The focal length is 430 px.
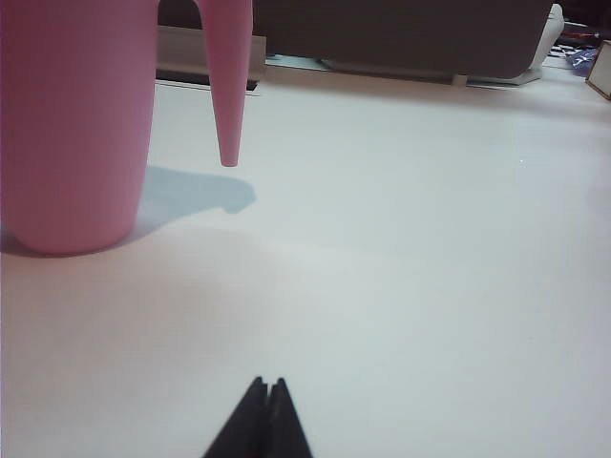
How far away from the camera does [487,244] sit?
372 millimetres

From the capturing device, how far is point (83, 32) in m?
0.230

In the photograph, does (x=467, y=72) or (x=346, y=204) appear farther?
(x=467, y=72)

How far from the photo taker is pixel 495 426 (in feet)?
0.772

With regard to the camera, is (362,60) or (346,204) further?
(362,60)

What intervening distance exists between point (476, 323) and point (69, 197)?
0.285m

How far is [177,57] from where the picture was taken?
2.350ft

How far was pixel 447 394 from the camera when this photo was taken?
0.249m

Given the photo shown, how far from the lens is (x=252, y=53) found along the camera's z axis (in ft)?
2.300

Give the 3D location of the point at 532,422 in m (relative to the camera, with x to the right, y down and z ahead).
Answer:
(0.121, 0.107, 0.239)

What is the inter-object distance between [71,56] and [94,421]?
0.191 metres

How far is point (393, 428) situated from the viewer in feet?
0.751

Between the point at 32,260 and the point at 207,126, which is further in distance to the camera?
the point at 207,126

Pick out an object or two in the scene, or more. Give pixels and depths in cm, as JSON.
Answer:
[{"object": "watering can", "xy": [71, 125], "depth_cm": 25.8}]

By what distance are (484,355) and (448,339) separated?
0.023 m

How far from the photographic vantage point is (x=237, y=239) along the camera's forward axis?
0.348 meters

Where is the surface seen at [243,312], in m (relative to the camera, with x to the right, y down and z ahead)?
(-0.044, 0.056, 0.287)

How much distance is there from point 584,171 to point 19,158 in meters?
0.552
